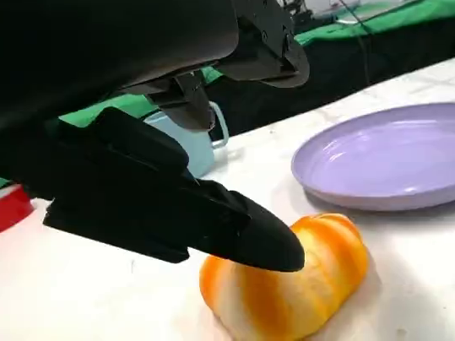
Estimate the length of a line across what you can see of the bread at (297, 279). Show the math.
Actual span ≈ 9.3 cm
Edges: (214, 315), (366, 251)
Span in the image = √((366 − 214)² + (315 − 251)²) = 165 px
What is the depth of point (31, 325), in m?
0.264
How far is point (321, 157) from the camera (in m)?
0.371
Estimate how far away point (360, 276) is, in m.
0.187
